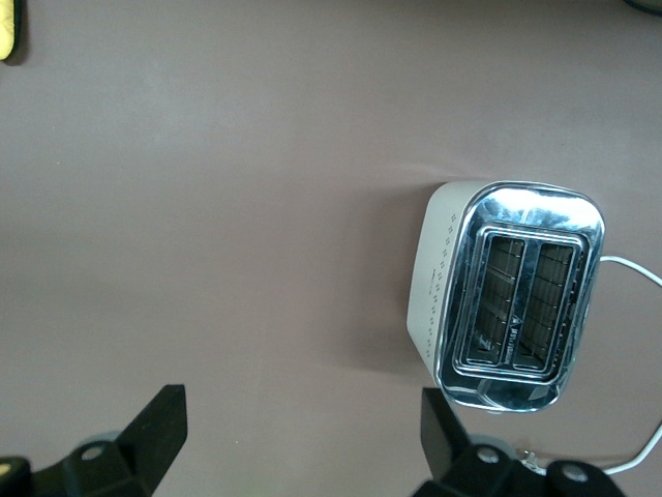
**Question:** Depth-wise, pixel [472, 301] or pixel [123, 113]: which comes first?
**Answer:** Pixel [472, 301]

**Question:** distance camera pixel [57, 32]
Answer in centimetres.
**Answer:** Approximately 52.8 centimetres

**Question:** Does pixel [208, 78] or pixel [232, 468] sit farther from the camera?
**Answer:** Pixel [232, 468]

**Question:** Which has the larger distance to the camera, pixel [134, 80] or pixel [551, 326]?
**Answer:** Pixel [134, 80]

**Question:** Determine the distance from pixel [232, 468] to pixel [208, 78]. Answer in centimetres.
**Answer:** Approximately 59.5 centimetres

